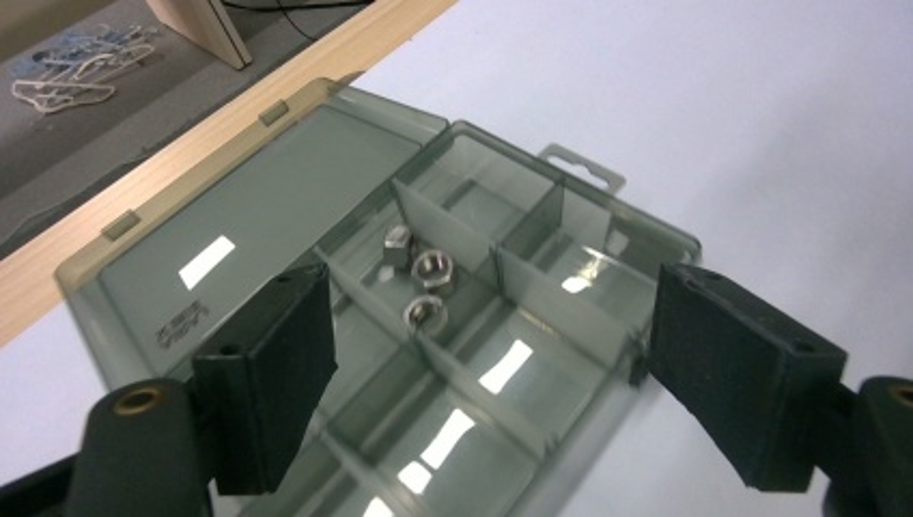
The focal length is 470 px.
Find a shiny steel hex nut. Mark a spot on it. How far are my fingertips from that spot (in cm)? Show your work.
Where the fingertips would meet: pixel (496, 289), depth ≈ 11.4 cm
Shiny steel hex nut: pixel (431, 268), depth ≈ 23.0 cm
Ahead = object depth - fingertip depth = 23.0 - 11.4 = 11.6 cm
Right of the fingertips ≈ -2.2 cm
Down from the fingertips ≈ -0.3 cm
Distance = √(ahead² + right² + down²) = √(11.6² + (-2.2)² + (-0.3)²) = 11.8 cm
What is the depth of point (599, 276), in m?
0.22
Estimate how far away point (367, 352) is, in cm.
22.0
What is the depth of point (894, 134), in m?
0.25
